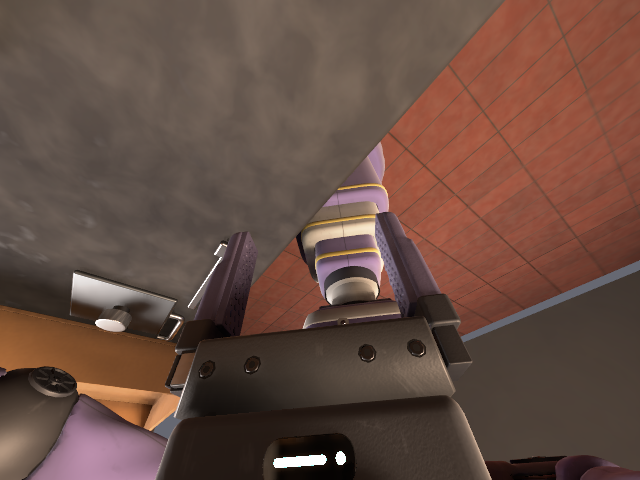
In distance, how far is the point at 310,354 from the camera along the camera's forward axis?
0.063 meters

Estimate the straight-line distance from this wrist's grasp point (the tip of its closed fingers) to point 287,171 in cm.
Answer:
15.5

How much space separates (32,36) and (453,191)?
4.380 feet

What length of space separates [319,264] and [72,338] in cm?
48.9

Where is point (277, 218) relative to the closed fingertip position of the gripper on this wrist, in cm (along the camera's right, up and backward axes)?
(-5.3, 2.5, -17.6)

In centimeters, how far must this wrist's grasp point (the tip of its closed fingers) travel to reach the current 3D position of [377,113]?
16.5

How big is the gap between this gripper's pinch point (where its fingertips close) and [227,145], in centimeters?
17.3

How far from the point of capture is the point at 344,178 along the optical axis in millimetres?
272

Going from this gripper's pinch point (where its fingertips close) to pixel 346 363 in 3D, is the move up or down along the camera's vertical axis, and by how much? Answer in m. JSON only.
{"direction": "down", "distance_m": 0.036}

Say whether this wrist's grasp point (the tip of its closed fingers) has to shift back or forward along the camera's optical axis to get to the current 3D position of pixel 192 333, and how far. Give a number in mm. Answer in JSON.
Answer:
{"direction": "back", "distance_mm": 49}

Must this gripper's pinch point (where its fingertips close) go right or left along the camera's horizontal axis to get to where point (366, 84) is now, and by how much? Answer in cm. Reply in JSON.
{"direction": "right", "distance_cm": 4.6}

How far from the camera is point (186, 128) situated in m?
0.228

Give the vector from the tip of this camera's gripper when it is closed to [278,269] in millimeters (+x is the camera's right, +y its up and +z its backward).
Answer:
(-268, -197, -1377)

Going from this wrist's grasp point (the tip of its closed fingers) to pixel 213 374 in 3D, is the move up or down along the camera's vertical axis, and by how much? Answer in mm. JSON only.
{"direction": "down", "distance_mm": 40}

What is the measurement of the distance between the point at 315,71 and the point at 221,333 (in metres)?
0.218

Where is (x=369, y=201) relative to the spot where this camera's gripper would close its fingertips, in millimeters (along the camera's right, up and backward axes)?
(128, 93, -447)

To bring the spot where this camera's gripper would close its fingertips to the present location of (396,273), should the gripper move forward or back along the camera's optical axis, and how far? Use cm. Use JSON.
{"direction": "back", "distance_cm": 3.6}

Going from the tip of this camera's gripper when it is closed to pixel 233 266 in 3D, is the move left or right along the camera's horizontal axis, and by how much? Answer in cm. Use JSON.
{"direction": "left", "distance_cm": 3.7}

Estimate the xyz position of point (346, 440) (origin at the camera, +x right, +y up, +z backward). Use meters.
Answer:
(0.006, -0.042, -0.048)

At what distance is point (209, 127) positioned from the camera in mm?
228
